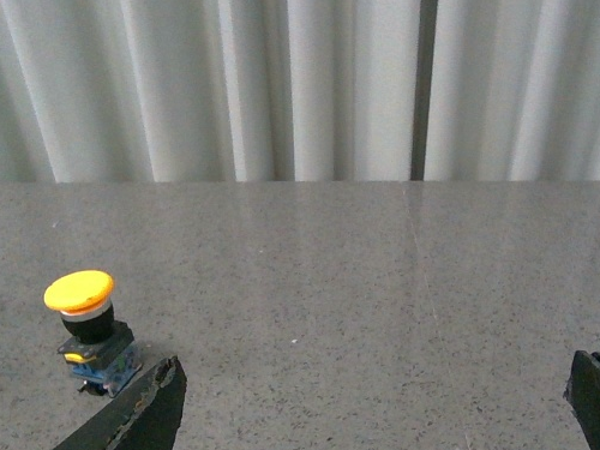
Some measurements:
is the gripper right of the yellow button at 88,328 yep
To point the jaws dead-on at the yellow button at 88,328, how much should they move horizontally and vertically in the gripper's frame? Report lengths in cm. 15.3 centimeters to the left and 11.0 centimeters down
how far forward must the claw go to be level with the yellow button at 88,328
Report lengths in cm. about 15.4 centimeters
